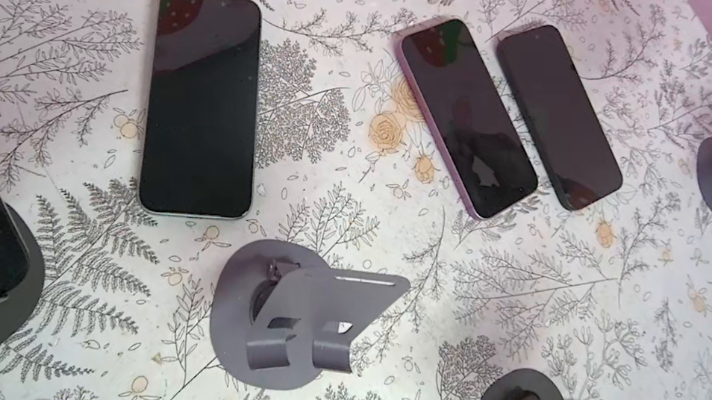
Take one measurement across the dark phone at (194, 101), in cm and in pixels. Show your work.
Real span: about 6.7 cm
Endpoints: (149, 97), (256, 107)
Apparent span = sqrt((256 - 149)^2 + (107 - 97)^2) = 107 px
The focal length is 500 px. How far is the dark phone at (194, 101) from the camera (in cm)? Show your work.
Distance = focal length * real span / apparent span = 500 * 6.7 / 107 = 31.3 cm
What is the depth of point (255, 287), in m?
0.307
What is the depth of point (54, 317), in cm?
27.0
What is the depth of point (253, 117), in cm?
32.8
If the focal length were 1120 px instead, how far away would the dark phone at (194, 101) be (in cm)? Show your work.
Distance = focal length * real span / apparent span = 1120 * 6.7 / 107 = 70.1 cm
